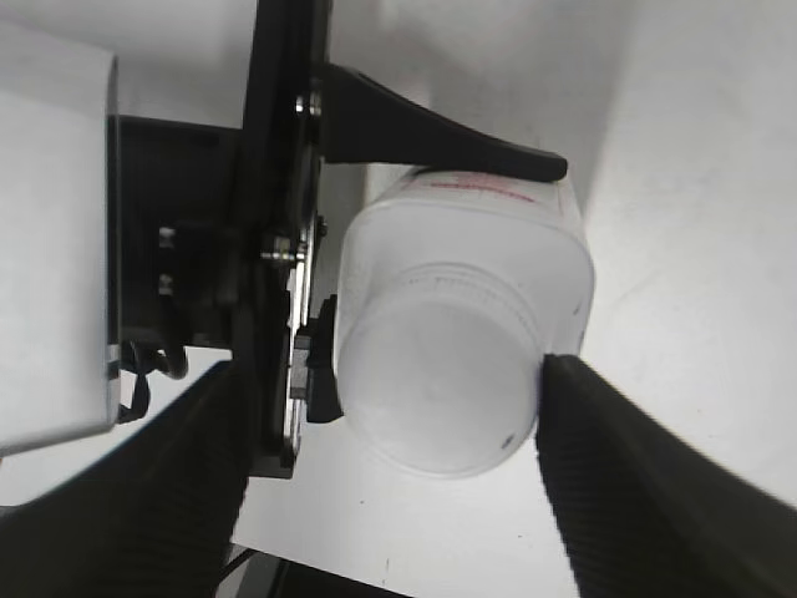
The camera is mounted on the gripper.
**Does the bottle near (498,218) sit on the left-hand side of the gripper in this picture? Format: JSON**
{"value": false}

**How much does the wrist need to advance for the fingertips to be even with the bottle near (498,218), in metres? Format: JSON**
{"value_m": 0.029}

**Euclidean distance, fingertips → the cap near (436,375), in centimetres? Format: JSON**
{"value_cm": 1.0}

